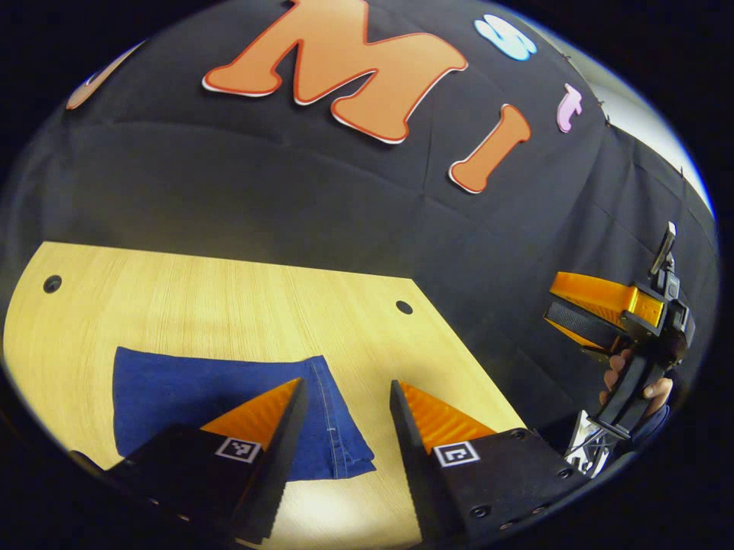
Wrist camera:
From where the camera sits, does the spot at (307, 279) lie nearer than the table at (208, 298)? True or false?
False.

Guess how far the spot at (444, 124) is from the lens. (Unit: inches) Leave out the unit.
15.8

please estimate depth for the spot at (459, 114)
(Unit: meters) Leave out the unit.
0.391

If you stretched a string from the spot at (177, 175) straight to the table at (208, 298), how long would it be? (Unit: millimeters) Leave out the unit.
280

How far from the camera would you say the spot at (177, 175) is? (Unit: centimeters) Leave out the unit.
30.1

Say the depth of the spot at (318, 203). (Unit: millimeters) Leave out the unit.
461

